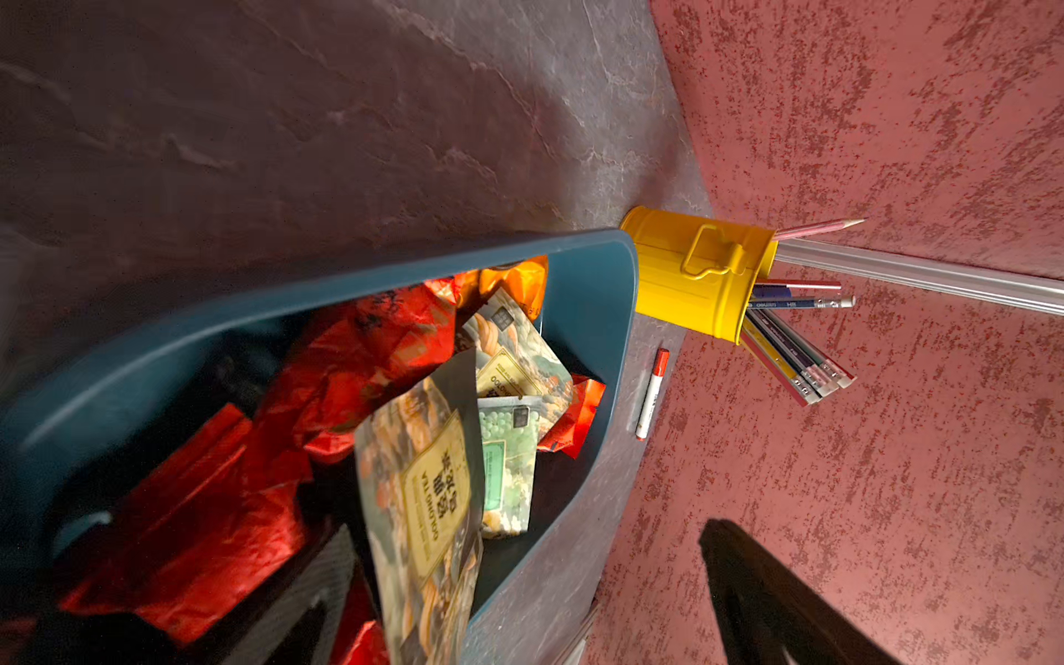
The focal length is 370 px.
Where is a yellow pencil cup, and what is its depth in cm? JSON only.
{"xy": [704, 259], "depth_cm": 28.2}
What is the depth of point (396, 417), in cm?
10.6
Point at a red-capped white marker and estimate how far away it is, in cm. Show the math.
Position in the image: (663, 352)
Endpoints: (640, 439), (664, 349)
Size in the image = sqrt((664 - 640)^2 + (439 - 349)^2) = 93 px
True size ≈ 14.1 cm
Depth = focal length * true size / size in the image = 370 * 14.1 / 93 = 56.1 cm
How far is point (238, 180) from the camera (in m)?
0.11
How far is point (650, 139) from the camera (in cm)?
32.7
